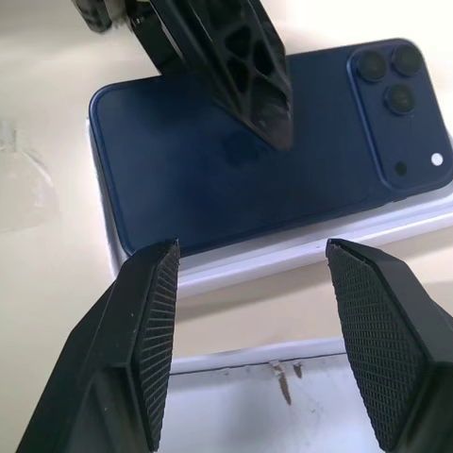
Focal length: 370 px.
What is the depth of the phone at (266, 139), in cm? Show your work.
Actual size ≈ 15.4 cm
Endpoints: (105, 181), (435, 97)
Apparent size = √((435 - 105)² + (181 - 97)²) = 341 px
Distance = focal length × actual size / apparent size = 370 × 15.4 / 341 = 16.7 cm
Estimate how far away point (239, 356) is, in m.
0.135
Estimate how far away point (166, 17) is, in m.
0.102
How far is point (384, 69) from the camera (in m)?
0.167
